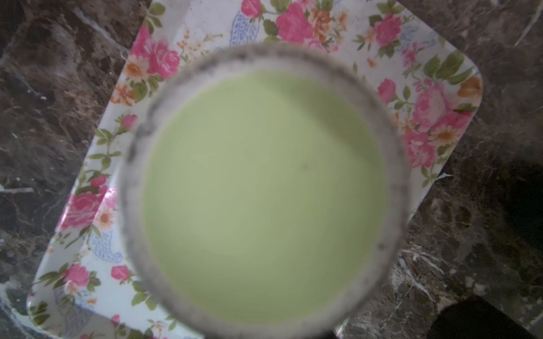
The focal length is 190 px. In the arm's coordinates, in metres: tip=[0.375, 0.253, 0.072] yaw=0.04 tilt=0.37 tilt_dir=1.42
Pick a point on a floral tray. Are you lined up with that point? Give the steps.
Floral tray: at (89, 299)
Going straight down, the gripper lands at: (266, 230)
Error right in the picture ≈ -0.136 m
Error up in the picture ≈ -0.050 m
Picture right, in the arm's axes = (cos(yaw), sin(yaw)) = (cos(0.04), sin(0.04)) = (0.999, 0.040)
Picture up, in the arm's axes = (-sin(yaw), cos(yaw)) = (-0.040, 0.999)
Move = error right × picture right + error up × picture up = -0.136 × (0.999, 0.040) + (-0.050) × (-0.040, 0.999) = (-0.134, -0.055) m
Goal = tip + move = (0.375, 0.253) + (-0.134, -0.055) = (0.241, 0.198) m
Distance to move = √((-0.134)² + (-0.055)²) = 0.145 m
Lined up (within 0.02 m)? 0.145 ≥ 0.02, so no
